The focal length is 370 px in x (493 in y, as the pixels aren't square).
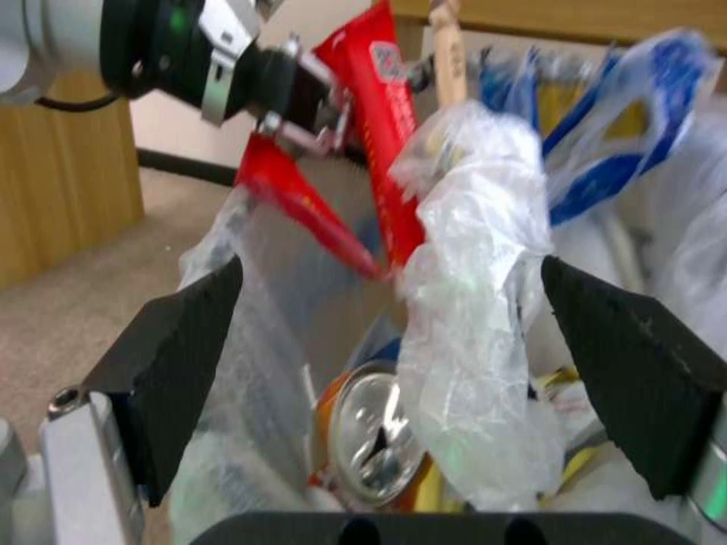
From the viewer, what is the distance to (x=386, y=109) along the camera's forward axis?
0.20 meters

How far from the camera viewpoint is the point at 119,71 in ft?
0.65

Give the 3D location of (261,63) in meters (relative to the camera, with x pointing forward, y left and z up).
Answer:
(0.211, 0.060, 0.088)

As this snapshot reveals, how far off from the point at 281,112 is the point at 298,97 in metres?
0.01

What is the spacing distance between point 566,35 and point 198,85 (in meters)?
0.39

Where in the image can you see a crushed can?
[375, 439]

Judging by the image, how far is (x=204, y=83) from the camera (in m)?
0.21

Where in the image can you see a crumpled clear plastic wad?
(477, 341)

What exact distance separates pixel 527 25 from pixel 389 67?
285 millimetres

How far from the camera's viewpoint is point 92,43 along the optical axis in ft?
0.62

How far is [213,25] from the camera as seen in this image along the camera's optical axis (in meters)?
0.20

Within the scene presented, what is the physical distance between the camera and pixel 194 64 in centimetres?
20.6

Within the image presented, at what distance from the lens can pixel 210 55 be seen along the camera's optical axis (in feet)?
0.67

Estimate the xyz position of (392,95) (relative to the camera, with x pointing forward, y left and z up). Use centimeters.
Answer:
(20.3, -1.5, 7.2)

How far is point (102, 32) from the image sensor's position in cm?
18.7
